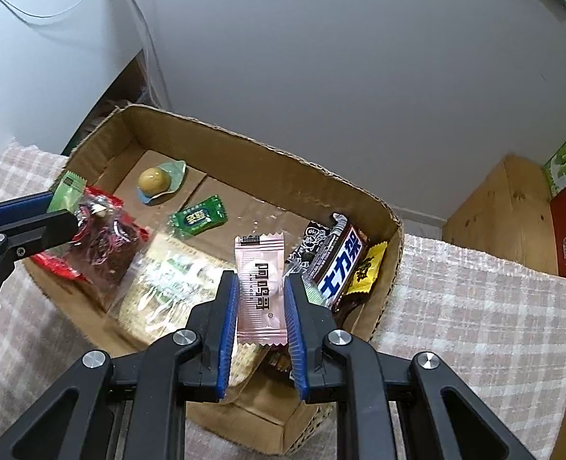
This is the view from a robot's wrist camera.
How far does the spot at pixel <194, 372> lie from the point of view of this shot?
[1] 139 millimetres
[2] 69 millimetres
[2]
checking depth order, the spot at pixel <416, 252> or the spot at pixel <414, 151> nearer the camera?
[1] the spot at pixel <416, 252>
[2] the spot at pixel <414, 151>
[1]
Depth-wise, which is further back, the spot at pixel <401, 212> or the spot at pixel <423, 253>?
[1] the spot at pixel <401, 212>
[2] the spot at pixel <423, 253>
[1]
